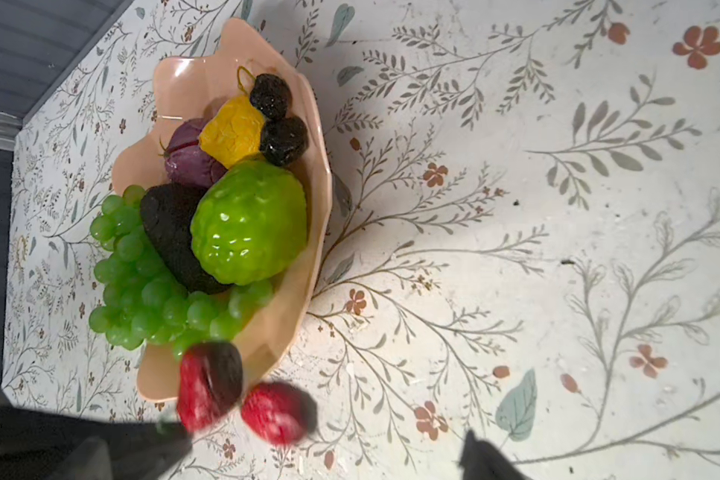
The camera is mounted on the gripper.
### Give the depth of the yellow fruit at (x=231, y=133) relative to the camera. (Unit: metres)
around 0.332 m

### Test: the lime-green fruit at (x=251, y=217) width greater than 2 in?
yes

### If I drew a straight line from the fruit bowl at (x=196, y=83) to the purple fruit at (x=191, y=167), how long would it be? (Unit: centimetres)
around 7.0 cm

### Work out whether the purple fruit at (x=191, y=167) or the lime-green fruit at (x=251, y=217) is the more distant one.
the purple fruit

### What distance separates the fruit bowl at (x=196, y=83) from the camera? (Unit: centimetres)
around 39.9 cm

